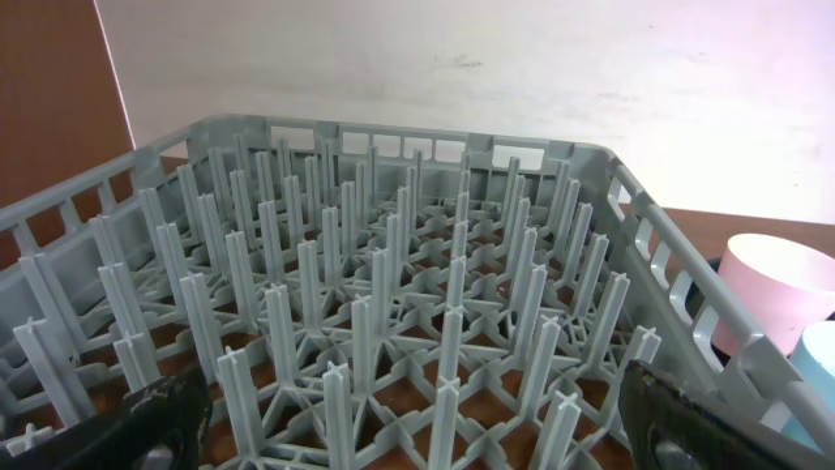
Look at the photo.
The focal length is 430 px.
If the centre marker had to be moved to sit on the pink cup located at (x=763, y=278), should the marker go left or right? Right.
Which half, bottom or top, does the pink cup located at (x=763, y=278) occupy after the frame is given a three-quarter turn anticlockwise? Bottom.
